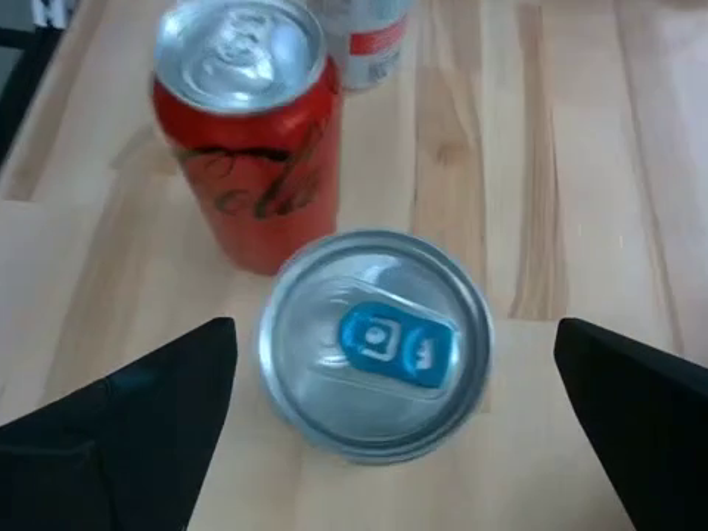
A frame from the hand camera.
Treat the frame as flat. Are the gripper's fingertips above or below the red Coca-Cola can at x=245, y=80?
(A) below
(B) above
A

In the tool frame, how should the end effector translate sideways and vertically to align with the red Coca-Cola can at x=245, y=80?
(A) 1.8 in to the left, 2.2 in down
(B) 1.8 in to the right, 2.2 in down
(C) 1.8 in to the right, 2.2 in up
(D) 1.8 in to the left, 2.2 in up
D

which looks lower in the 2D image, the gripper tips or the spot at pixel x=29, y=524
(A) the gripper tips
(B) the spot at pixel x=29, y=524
B

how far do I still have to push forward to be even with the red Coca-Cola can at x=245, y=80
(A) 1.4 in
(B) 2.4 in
B

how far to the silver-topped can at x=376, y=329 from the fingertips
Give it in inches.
0.4 in

